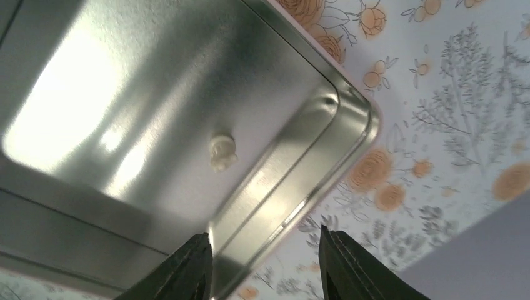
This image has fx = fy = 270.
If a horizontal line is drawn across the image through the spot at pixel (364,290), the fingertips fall above it.
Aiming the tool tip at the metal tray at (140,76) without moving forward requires 8cm to the left and 4cm up.
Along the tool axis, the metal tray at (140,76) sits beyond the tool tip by 9cm.
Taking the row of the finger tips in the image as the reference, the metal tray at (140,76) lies above it.
